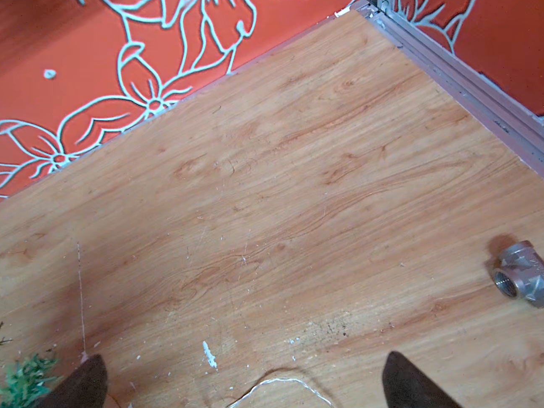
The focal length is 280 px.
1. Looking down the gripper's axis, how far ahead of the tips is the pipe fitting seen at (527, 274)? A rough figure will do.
12 cm
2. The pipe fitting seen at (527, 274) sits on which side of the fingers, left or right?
Right
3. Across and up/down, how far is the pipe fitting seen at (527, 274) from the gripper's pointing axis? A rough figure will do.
Right 22 cm, down 6 cm
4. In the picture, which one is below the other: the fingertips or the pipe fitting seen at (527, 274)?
The fingertips
